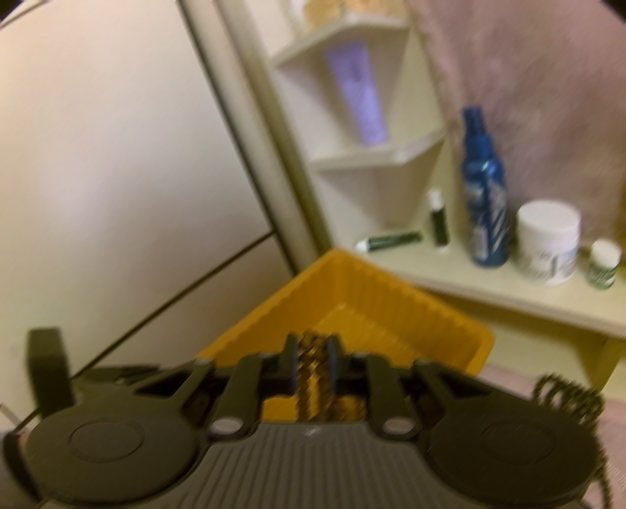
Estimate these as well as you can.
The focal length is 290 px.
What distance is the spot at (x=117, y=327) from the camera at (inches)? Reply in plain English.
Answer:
The distance between the camera and the spot at (x=117, y=327) comes out to 15.8 inches.
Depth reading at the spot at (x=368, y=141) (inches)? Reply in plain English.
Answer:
In camera coordinates, the spot at (x=368, y=141) has a depth of 10.9 inches.
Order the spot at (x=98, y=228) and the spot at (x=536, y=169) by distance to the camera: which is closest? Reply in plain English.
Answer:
Between the spot at (x=536, y=169) and the spot at (x=98, y=228), the nearer to the camera turns out to be the spot at (x=536, y=169).
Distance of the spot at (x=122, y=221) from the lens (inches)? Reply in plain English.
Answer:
From the lens, the spot at (x=122, y=221) is about 15.0 inches away.
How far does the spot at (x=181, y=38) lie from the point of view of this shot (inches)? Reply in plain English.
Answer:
In this image, the depth of the spot at (x=181, y=38) is roughly 14.2 inches.
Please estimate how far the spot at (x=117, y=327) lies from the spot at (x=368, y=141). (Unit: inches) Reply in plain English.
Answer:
The distance separating the spot at (x=117, y=327) and the spot at (x=368, y=141) is roughly 18.1 inches.
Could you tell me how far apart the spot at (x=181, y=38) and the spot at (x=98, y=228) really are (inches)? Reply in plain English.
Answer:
The distance of the spot at (x=181, y=38) from the spot at (x=98, y=228) is about 14.2 inches.
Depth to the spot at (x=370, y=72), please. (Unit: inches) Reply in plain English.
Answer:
Along the camera's viewing axis, the spot at (x=370, y=72) is 9.6 inches out.
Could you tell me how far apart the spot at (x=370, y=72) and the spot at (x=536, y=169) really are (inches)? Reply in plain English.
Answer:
Measured in 3D, the distance from the spot at (x=370, y=72) to the spot at (x=536, y=169) is 7.3 inches.
